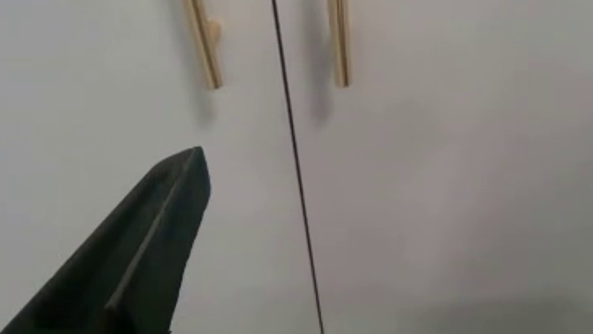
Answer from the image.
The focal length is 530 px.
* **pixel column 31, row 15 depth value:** 30.6 centimeters
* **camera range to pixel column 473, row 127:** 33.9 centimeters
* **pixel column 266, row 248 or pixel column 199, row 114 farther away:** pixel column 266, row 248
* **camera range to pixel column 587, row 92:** 31.5 centimeters
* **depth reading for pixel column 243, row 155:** 36.6 centimeters
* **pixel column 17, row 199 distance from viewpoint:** 40.5 centimeters
